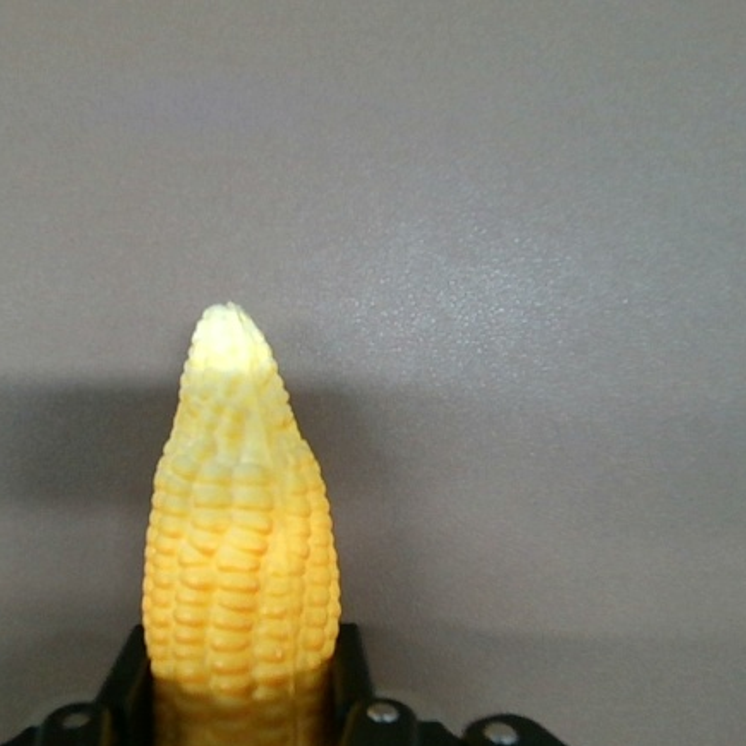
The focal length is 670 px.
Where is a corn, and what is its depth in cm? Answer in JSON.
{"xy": [242, 575], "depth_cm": 12.6}
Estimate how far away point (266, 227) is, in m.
0.155
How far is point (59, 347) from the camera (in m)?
0.159
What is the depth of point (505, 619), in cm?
16.0
